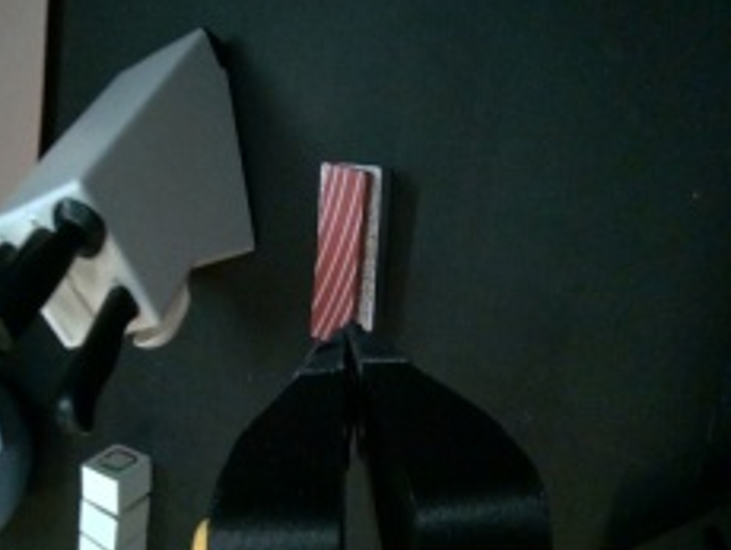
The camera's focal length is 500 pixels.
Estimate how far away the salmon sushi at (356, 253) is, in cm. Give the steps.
True size ≈ 3.4 cm
Edge pixels: (318, 251), (378, 255)
Size in the image = √((378 − 318)² + (255 − 251)²) = 60 px
Distance = focal length × true size / size in the image = 500 × 3.4 / 60 = 28.3 cm
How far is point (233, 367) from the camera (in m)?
0.358
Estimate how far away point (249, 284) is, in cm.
34.5
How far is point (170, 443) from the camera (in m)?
0.390
